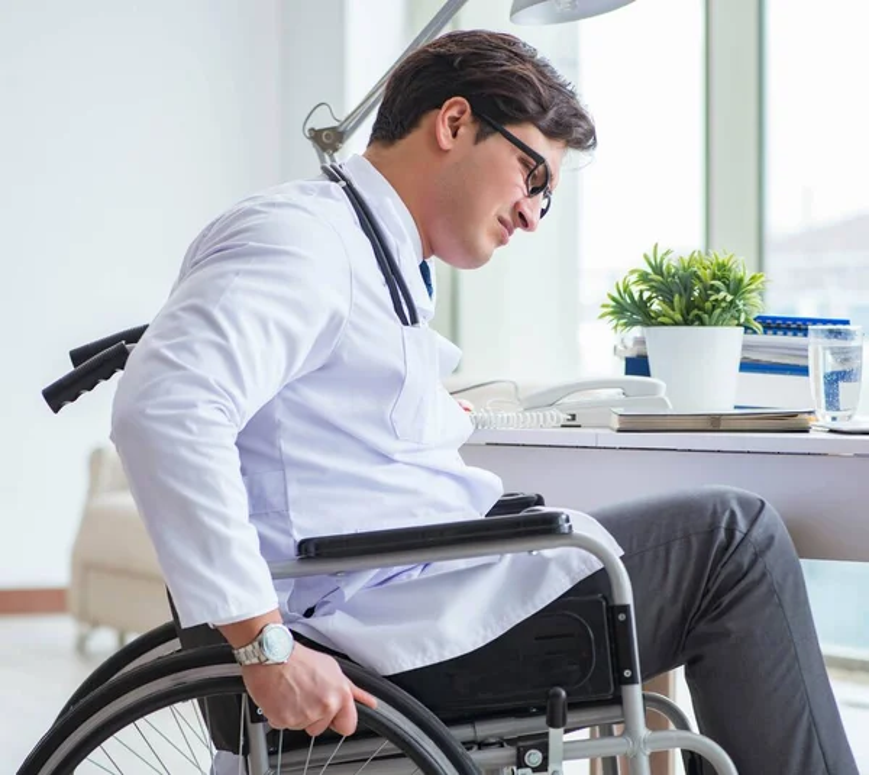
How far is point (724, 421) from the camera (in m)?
3.06
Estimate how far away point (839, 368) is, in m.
3.20
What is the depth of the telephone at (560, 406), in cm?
331.4
